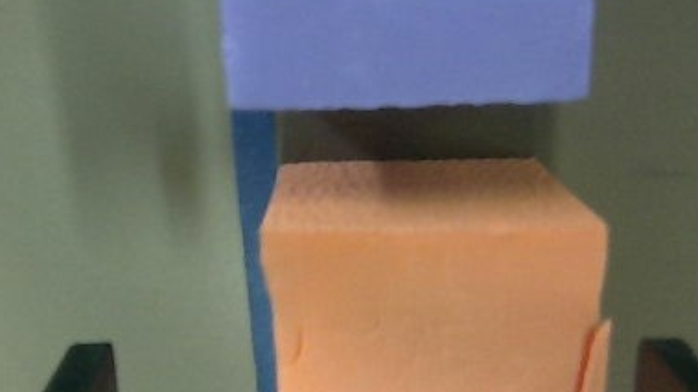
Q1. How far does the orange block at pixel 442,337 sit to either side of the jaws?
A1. Right: 11 mm

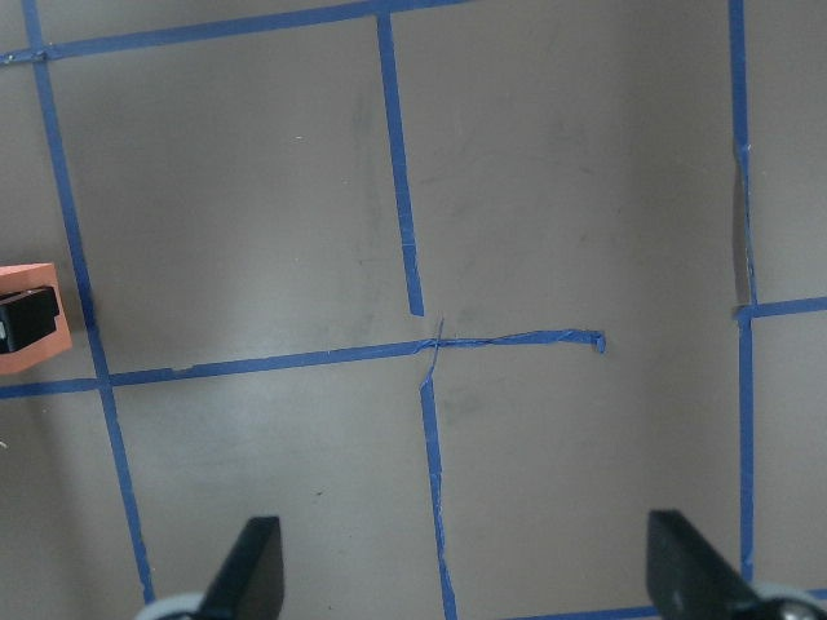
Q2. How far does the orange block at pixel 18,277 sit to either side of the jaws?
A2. Left: 278 mm

